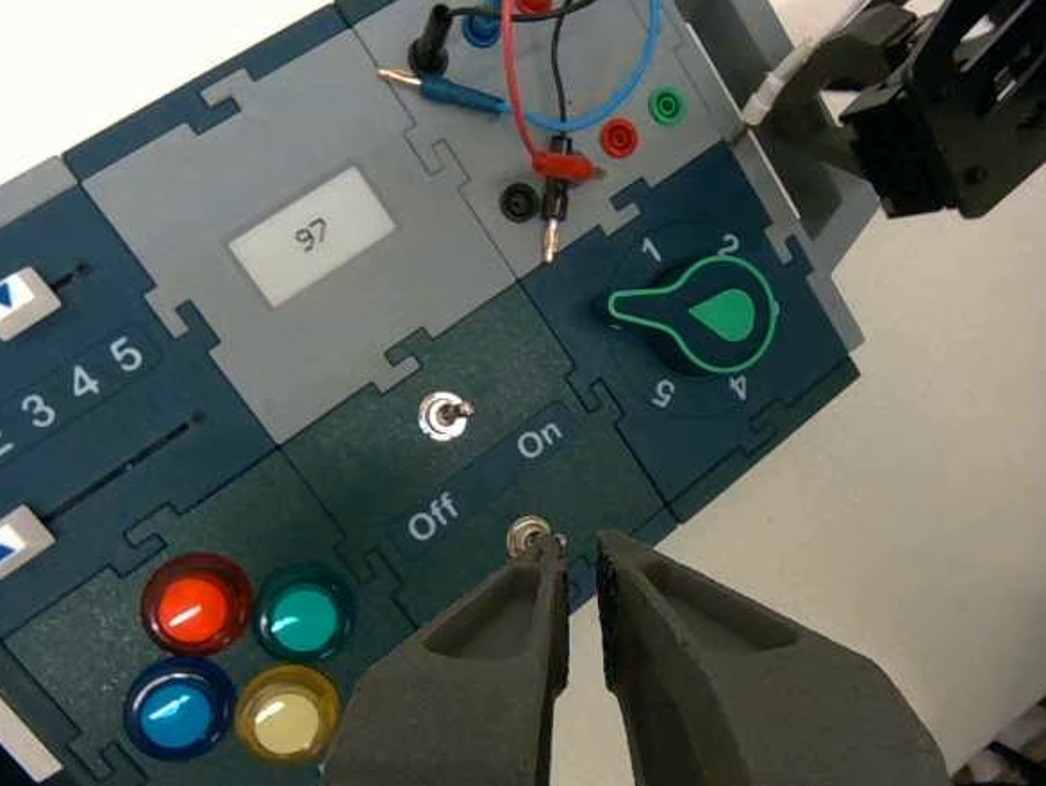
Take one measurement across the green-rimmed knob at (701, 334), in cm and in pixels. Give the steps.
Actual span ~ 3.8 cm
Opposite edges: (679, 273), (716, 373)
Span in the image = sqrt((716 - 679)**2 + (373 - 273)**2) = 107 px
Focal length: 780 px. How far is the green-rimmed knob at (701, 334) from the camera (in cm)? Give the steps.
Depth = focal length * actual span / span in the image = 780 * 3.8 / 107 = 27.7 cm
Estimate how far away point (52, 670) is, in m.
0.24
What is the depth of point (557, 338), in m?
0.28
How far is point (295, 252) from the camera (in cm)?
25.5
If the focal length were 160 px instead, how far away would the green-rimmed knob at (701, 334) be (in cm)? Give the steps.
Depth = focal length * actual span / span in the image = 160 * 3.8 / 107 = 5.7 cm
